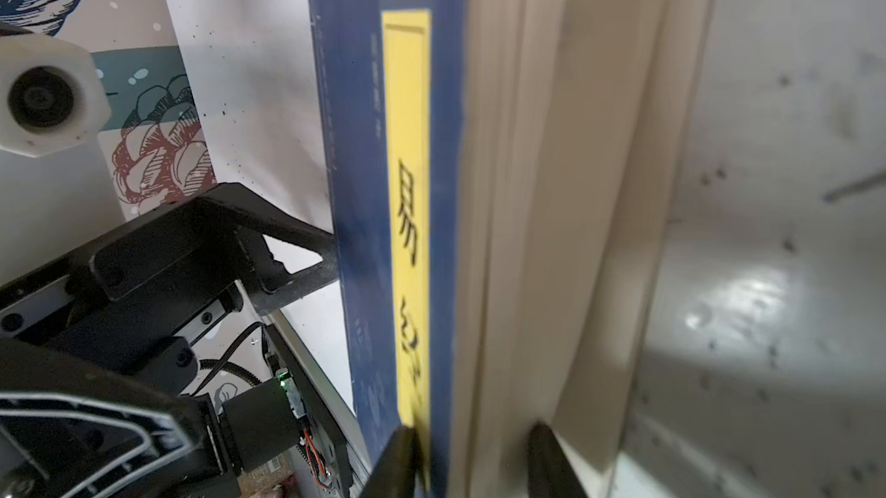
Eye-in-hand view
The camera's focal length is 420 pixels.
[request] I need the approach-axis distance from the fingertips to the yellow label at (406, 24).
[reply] Roughly 0.01 metres.
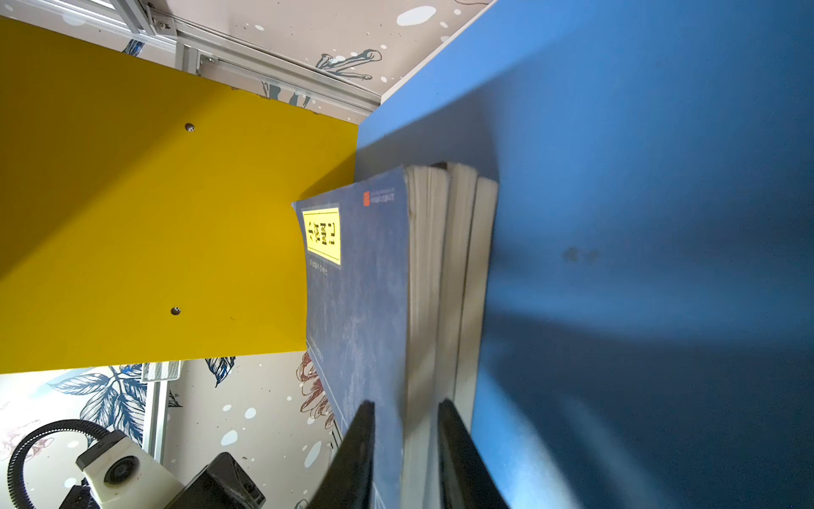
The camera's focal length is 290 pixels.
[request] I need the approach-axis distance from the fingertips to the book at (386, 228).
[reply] Roughly 0.03 metres.
